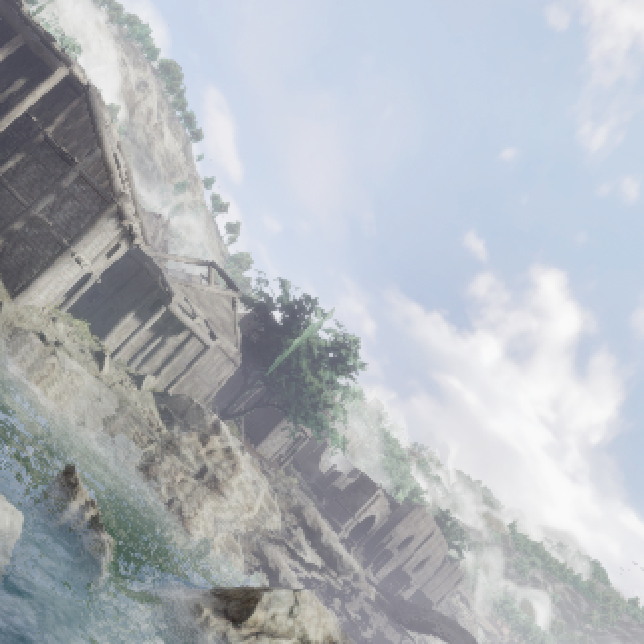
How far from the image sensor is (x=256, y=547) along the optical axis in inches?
1514

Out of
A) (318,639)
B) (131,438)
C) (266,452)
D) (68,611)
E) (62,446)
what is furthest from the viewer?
(266,452)

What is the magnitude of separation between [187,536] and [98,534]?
13.2 m

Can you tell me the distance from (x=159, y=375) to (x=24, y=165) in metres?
15.3

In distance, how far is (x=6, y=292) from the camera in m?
28.1

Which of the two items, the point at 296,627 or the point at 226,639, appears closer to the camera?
the point at 226,639

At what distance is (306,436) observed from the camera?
61.3 m

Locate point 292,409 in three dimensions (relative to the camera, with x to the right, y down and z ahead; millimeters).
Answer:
(-2452, 7028, 48564)

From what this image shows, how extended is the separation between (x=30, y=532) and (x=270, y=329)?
119 feet

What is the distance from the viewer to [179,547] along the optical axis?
24.5 metres

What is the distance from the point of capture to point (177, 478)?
32547 mm

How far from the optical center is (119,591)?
1632cm

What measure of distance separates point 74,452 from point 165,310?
1456 cm

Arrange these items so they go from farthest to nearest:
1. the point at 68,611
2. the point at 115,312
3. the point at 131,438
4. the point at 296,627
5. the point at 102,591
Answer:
the point at 115,312 → the point at 131,438 → the point at 296,627 → the point at 102,591 → the point at 68,611

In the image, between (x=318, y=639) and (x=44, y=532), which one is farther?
(x=318, y=639)

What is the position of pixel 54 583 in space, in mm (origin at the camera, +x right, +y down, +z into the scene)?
(-6167, 6032, 13639)

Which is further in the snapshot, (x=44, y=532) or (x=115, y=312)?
(x=115, y=312)

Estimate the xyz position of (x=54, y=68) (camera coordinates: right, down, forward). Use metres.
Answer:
(-11.65, -10.68, 28.58)

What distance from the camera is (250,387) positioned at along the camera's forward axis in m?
48.5

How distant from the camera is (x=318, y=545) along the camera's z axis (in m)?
44.2

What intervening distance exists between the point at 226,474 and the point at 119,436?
27.0ft

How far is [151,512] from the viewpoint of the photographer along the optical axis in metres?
25.2

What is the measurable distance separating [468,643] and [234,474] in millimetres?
31229
